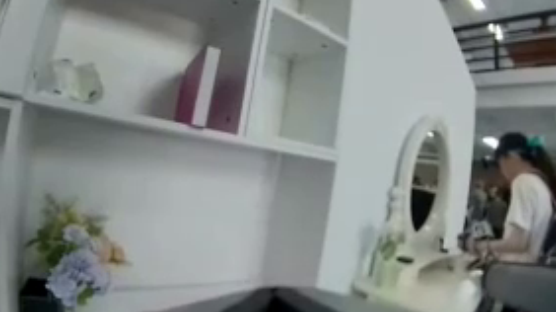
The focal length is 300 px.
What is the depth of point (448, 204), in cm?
161.7
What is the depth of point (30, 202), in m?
0.585
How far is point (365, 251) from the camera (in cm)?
122.8
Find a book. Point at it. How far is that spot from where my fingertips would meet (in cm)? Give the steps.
Where the fingertips would meet: at (280, 279), depth ≈ 11.0 cm
Book: at (200, 78), depth ≈ 55.6 cm
Forward = object depth − fingertip depth = 55.6 − 11.0 = 44.6 cm
Right of the fingertips ≈ -12.3 cm
Down from the fingertips ≈ -17.7 cm
Total distance = √(forward² + right² + down²) = √(44.6² + (-12.3)² + (-17.7)²) = 49.5 cm
